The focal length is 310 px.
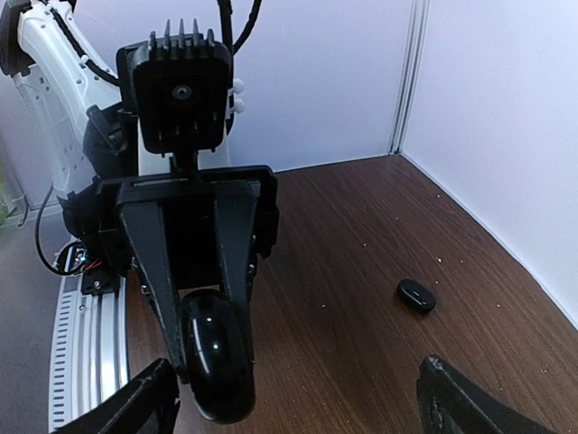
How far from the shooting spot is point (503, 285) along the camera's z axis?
0.458m

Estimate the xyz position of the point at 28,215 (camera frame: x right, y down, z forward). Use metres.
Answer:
(-0.638, 0.001, 0.545)

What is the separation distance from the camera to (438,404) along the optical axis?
7.6 cm

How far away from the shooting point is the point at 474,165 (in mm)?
612

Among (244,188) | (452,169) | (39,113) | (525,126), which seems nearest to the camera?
(244,188)

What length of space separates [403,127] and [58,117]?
0.821m

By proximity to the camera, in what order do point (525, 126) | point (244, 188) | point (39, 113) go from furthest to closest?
point (525, 126) → point (39, 113) → point (244, 188)

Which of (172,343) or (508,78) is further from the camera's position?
(508,78)

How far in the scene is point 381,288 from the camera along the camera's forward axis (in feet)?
1.504

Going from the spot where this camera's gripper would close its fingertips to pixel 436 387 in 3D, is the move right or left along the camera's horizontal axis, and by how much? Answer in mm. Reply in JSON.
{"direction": "right", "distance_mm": 42}

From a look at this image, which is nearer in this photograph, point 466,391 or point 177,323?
point 466,391

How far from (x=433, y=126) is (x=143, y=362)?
796 millimetres

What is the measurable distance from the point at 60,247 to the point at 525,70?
3.194 ft

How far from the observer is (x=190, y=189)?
14.4 cm

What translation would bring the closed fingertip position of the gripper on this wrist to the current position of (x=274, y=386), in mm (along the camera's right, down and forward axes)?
(-25, 156, 244)

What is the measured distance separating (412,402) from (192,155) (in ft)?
1.219

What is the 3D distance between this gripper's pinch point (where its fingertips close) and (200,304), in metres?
0.041

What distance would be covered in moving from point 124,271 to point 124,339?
282 mm

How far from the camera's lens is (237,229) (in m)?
0.134

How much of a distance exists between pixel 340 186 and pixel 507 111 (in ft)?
1.326

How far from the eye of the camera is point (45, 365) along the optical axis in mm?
303

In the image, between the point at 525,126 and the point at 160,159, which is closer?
the point at 160,159

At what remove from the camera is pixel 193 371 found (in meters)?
0.086

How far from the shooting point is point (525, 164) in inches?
19.02

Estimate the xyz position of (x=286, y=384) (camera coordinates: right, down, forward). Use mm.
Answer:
(-8, 209, 339)

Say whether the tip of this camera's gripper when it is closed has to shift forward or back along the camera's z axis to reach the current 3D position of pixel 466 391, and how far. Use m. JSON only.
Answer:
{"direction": "back", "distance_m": 0.028}

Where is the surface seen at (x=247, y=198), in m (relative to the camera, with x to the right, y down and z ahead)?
(-0.022, -0.008, 0.147)
